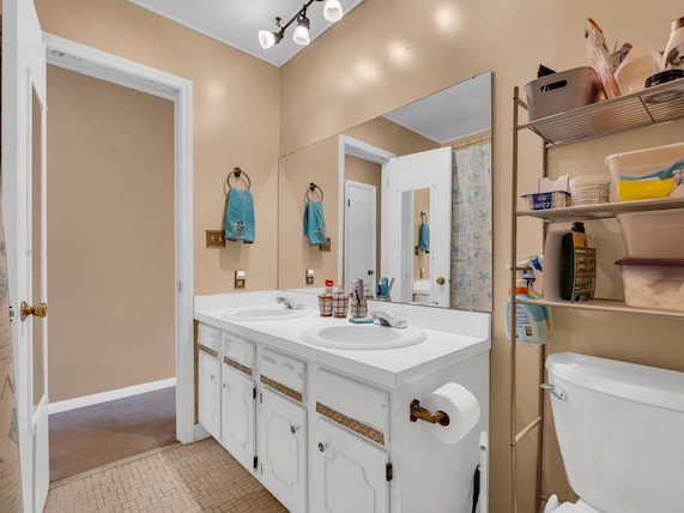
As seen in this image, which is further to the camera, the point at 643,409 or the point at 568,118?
the point at 568,118

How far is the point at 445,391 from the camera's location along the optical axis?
1.03 metres

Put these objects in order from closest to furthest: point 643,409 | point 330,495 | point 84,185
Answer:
1. point 643,409
2. point 330,495
3. point 84,185

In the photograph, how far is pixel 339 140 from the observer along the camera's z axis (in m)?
2.16

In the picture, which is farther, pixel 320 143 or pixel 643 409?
pixel 320 143

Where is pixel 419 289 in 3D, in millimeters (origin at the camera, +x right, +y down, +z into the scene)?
(377, 159, 1715)

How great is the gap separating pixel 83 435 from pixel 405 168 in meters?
2.61

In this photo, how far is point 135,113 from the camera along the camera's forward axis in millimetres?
3053

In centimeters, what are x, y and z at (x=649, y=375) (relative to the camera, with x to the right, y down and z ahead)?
(84, 33, 95)

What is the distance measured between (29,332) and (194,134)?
4.56 feet

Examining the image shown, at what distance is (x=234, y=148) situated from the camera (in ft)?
8.06

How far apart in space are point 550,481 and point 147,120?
361 cm

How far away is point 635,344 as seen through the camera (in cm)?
109

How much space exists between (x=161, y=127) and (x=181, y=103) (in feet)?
3.68

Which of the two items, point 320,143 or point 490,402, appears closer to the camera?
point 490,402

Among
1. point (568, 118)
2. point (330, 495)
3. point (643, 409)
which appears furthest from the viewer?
point (330, 495)

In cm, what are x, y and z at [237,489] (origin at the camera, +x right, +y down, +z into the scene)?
(-52, 117, 182)

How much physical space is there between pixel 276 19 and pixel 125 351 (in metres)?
2.72

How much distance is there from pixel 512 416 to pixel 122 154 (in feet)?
10.7

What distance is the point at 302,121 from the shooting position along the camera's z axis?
8.13 feet

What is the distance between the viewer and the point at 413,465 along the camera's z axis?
107 centimetres

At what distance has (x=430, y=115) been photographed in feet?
5.40

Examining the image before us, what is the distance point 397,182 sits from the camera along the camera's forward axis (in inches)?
71.0
